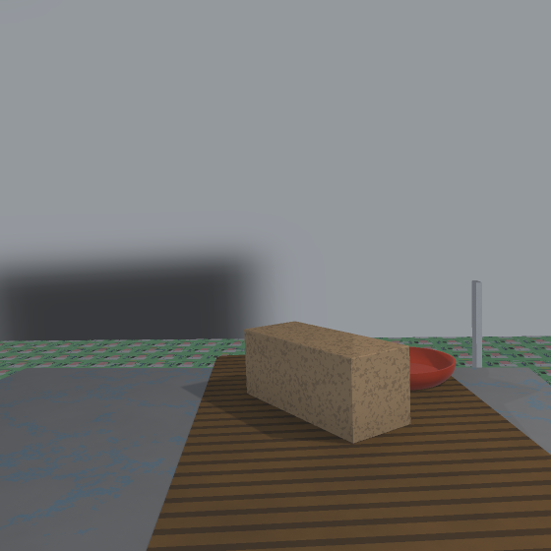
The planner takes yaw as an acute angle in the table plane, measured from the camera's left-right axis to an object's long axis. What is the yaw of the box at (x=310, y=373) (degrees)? 57
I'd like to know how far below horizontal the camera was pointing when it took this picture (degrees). 5
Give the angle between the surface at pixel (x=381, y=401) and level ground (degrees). 90
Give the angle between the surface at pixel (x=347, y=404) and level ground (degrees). 90
